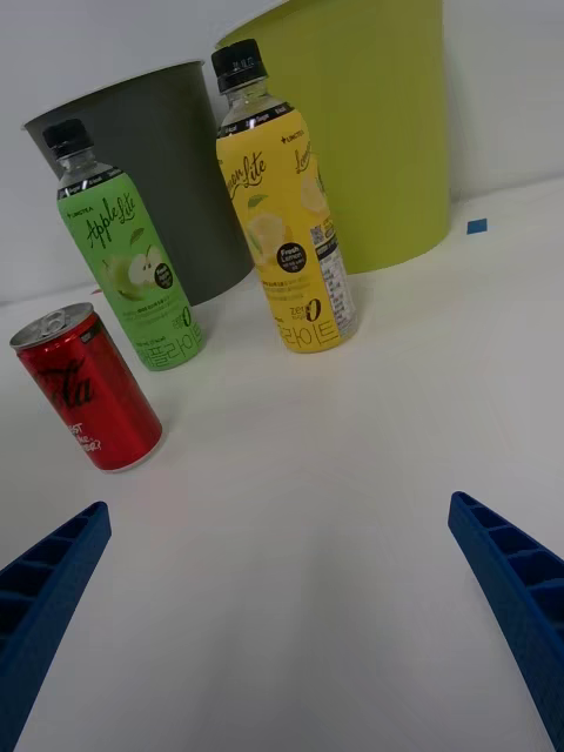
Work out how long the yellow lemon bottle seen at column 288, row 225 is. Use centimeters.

~20.6 cm

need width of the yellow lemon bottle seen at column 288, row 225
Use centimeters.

~6.1 cm

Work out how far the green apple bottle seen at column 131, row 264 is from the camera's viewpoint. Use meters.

~0.370 m

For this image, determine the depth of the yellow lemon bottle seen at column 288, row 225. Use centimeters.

~30.6 cm

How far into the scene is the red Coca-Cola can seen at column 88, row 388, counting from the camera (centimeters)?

~27.7 cm

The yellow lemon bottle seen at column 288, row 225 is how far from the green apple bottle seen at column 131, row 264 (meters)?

~0.141 m

